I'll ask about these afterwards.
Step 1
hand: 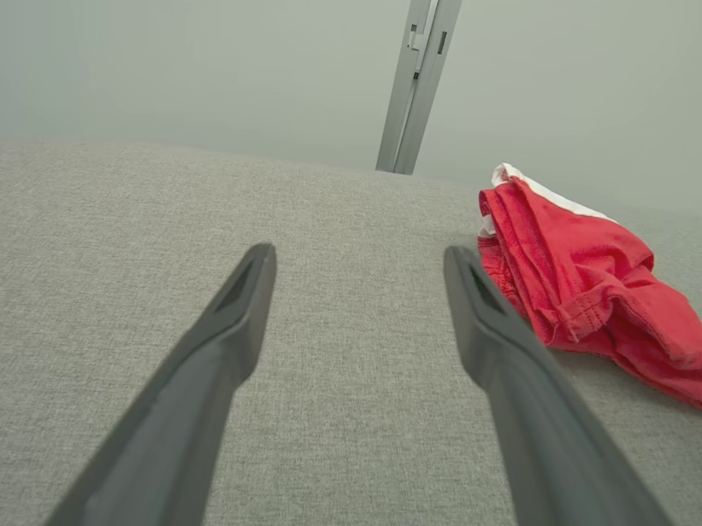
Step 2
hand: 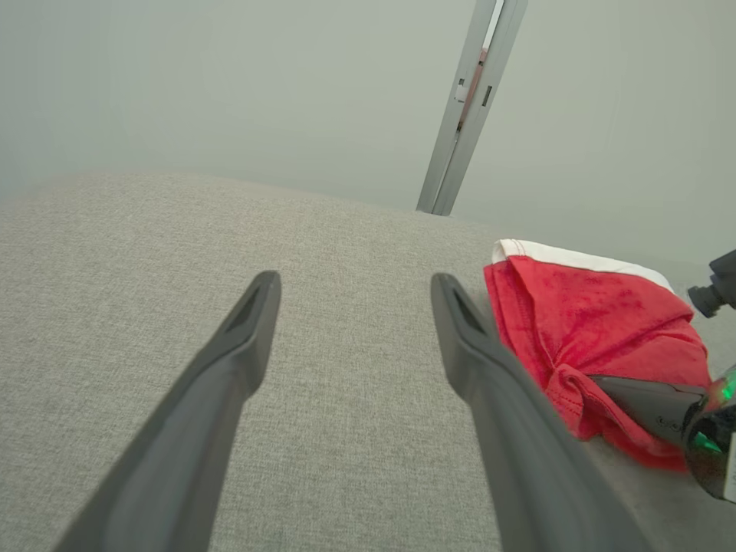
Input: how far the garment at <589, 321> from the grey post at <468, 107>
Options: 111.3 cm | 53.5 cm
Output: 53.5 cm
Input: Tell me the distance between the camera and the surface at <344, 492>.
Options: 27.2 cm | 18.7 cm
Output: 18.7 cm
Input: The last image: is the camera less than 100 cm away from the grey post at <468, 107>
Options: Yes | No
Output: Yes
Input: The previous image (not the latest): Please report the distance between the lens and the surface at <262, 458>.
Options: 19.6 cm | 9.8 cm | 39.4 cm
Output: 19.6 cm
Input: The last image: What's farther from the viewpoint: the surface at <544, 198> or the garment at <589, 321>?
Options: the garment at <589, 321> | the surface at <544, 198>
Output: the surface at <544, 198>
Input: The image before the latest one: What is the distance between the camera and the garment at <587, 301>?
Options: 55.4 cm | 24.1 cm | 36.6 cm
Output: 24.1 cm
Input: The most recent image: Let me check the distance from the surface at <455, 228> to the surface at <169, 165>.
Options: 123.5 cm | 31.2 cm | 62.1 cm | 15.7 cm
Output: 62.1 cm
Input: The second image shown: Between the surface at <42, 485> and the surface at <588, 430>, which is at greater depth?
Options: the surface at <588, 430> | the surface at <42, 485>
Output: the surface at <588, 430>
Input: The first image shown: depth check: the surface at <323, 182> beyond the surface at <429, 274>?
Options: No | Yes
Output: Yes
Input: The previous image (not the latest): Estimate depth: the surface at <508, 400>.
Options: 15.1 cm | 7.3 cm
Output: 7.3 cm
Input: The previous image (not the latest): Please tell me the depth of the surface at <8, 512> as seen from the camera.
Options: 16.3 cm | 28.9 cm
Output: 16.3 cm
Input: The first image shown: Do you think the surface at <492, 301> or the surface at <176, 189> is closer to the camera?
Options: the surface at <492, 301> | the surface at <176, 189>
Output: the surface at <492, 301>
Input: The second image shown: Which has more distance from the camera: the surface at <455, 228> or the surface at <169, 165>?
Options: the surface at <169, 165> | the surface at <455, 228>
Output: the surface at <169, 165>
